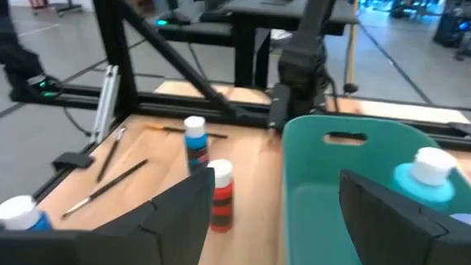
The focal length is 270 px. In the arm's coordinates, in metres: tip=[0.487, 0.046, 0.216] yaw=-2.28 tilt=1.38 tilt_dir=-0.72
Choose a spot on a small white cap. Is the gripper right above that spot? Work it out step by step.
Small white cap: pixel (221, 165)
Where the gripper would land: below the picture
Error right in the picture ~ -0.043 m
Error up in the picture ~ 0.159 m
Picture right, in the arm's axes = (cos(yaw), sin(yaw)) = (cos(-2.28), sin(-2.28)) = (-0.651, -0.759)
Picture up, in the arm's axes = (-sin(yaw), cos(yaw)) = (0.759, -0.651)
Move = error right * picture right + error up * picture up = -0.043 * (-0.651, -0.759) + 0.159 * (0.759, -0.651) = (0.149, -0.071) m
Goal = tip + move = (0.487, 0.046) + (0.149, -0.071) = (0.636, -0.025) m
Length of the move = sqrt(0.149**2 + (-0.071)**2) = 0.165 m
Lined up (within 0.02 m)? 0.165 >= 0.02, so no
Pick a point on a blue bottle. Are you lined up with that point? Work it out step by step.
Blue bottle: pixel (422, 183)
Where the gripper would land: below the picture
Error right in the picture ~ 0.140 m
Error up in the picture ~ 0.093 m
Picture right, in the arm's axes = (cos(yaw), sin(yaw)) = (cos(-2.28), sin(-2.28)) = (-0.651, -0.759)
Picture up, in the arm's axes = (-sin(yaw), cos(yaw)) = (0.759, -0.651)
Move = error right * picture right + error up * picture up = 0.140 * (-0.651, -0.759) + 0.093 * (0.759, -0.651) = (-0.021, -0.167) m
Goal = tip + move = (0.487, 0.046) + (-0.021, -0.167) = (0.466, -0.121) m
Length of the move = sqrt((-0.021)**2 + (-0.167)**2) = 0.168 m
Lined up (within 0.02 m)? 0.168 >= 0.02, so no
